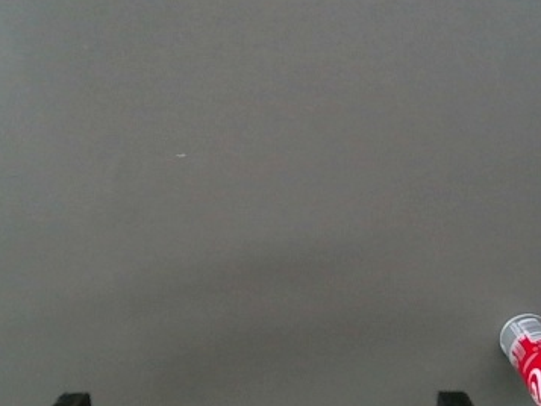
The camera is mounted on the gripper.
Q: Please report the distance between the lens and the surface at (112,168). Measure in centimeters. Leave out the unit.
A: 55.6
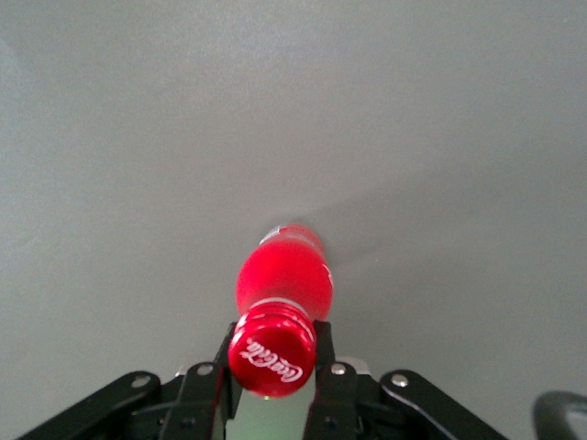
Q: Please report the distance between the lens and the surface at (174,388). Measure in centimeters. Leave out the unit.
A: 10.6
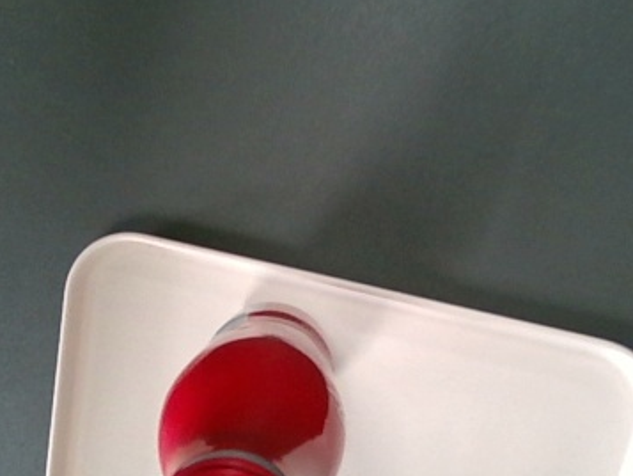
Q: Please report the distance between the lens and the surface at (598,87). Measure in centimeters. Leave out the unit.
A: 27.8
